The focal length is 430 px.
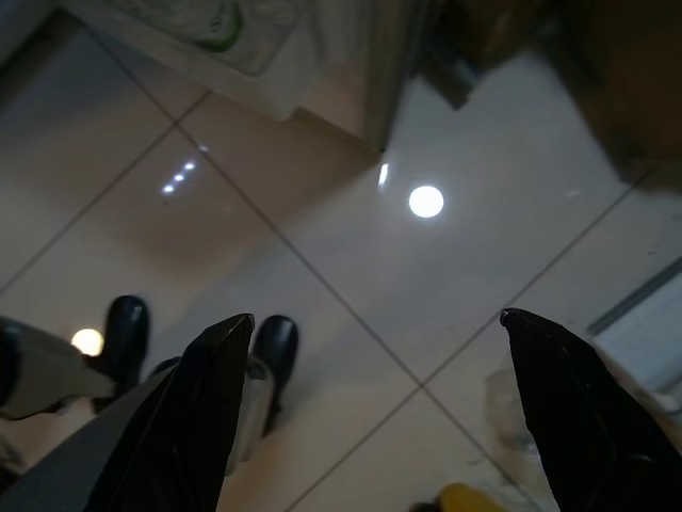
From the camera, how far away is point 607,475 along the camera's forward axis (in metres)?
0.068

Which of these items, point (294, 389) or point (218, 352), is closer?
point (218, 352)

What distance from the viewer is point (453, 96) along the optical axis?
66.7 centimetres

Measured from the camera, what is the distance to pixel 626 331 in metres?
0.615

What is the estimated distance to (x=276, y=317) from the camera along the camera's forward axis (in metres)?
0.666

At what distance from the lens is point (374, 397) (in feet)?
2.174

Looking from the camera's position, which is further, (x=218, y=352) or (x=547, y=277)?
(x=547, y=277)

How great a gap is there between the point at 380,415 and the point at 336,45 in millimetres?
540

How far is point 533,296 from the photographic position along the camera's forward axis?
648 mm

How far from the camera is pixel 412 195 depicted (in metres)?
0.668

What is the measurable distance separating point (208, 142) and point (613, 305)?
0.666 metres

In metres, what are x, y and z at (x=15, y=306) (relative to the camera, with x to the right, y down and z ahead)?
(-0.526, 0.102, 0.697)

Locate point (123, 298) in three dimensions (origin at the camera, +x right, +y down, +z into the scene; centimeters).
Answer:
(-33.6, 8.4, 66.7)

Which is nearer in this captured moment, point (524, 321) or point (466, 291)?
point (524, 321)

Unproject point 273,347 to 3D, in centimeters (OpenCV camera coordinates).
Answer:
(-10.0, 15.4, 64.6)

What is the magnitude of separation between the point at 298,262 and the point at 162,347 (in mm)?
257

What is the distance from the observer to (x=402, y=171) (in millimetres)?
670

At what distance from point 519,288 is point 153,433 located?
0.657 meters

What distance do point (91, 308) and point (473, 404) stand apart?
2.007 ft

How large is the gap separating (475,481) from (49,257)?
76.0 centimetres

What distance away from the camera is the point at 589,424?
2.86 inches
